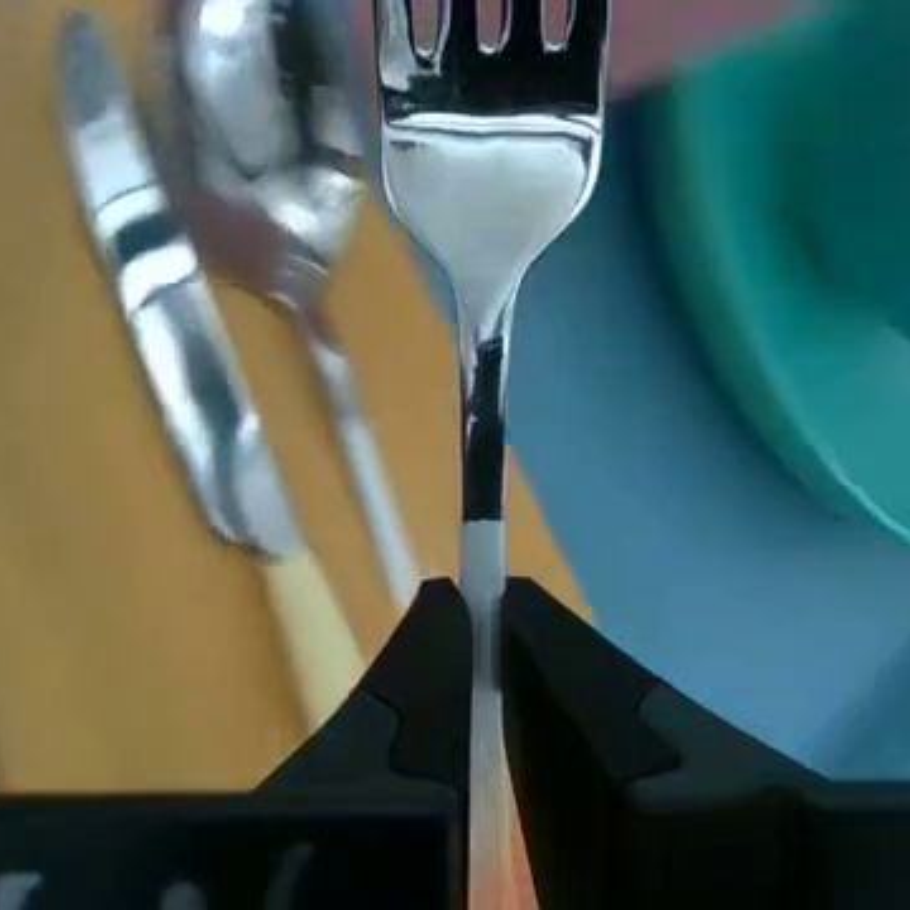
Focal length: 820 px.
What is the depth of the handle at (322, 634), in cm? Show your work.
Physical size ~ 1.4 cm
Edges: (285, 646), (348, 627)
Apparent size = sqrt((348 - 285)**2 + (646 - 627)**2) = 66 px
Distance = focal length * physical size / apparent size = 820 * 1.4 / 66 = 17.4 cm
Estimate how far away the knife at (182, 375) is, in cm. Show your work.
Physical size ~ 1.7 cm
Edges: (153, 387), (233, 355)
Apparent size = sqrt((233 - 153)**2 + (387 - 355)**2) = 86 px
Distance = focal length * physical size / apparent size = 820 * 1.7 / 86 = 16.2 cm
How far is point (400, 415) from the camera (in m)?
0.183
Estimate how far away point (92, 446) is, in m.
0.152
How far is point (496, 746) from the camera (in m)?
0.095
